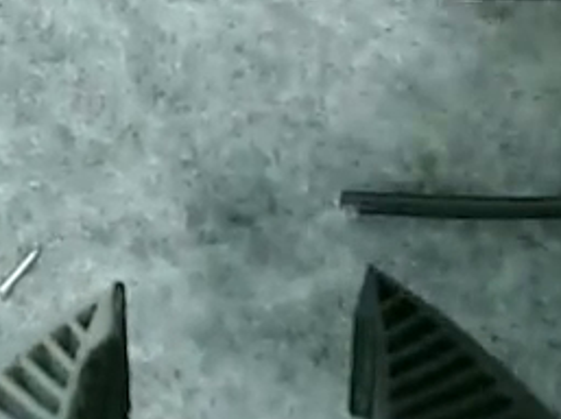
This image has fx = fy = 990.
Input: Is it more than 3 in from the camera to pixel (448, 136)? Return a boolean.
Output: true
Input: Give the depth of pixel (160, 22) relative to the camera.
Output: The camera is 5.0 in from pixel (160, 22).
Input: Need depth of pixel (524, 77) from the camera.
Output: It's roughly 5.0 in from the lens.
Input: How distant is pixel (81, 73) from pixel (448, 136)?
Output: The distance is about 1.9 in.
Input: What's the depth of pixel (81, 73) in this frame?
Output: That's 5.0 in.
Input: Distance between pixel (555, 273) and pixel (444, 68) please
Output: Around 1.1 in.
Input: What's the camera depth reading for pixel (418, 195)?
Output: 4.9 in or so.
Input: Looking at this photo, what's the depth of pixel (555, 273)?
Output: 5.0 in from the camera.
